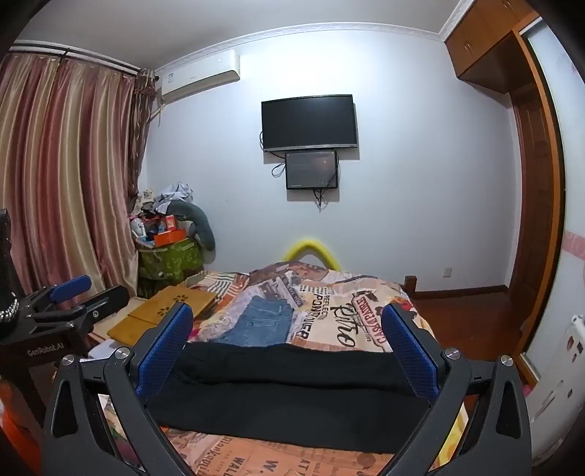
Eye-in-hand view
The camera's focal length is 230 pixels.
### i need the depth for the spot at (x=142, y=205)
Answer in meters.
Its depth is about 1.823 m.

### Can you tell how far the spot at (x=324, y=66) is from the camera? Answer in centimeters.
143.0 cm or so.

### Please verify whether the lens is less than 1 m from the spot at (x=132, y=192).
Nope.

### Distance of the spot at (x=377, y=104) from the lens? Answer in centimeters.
Roughly 143.5 cm from the viewpoint.

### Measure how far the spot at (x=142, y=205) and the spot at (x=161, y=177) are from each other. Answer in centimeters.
They're about 36.7 cm apart.

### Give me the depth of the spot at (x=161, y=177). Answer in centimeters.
It's about 198.8 cm away.

